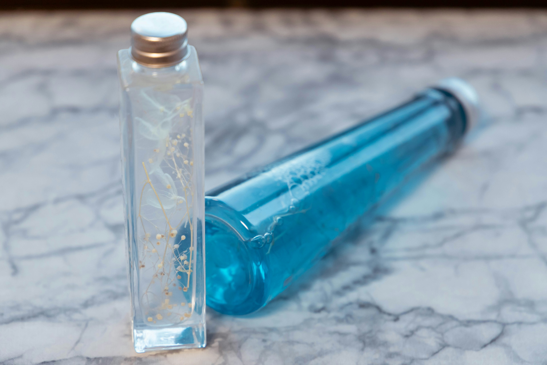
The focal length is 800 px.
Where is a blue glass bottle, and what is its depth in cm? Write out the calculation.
Pixel: (321, 196)
Edge pixels: (207, 277), (472, 89)
Size in the image = sqrt((472 - 207)**2 + (277 - 89)**2) = 325 px
Real size ~ 19.2 cm
Distance = focal length * real size / size in the image = 800 * 19.2 / 325 = 47.3 cm
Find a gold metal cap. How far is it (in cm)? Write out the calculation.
Pixel: (159, 39)
Edge pixels: (131, 46), (187, 32)
Size in the image = sqrt((187 - 131)**2 + (46 - 32)**2) = 58 px
Real size ~ 2.6 cm
Distance = focal length * real size / size in the image = 800 * 2.6 / 58 = 35.9 cm
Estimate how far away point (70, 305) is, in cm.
45.9
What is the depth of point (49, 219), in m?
0.518
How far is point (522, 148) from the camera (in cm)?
62.7
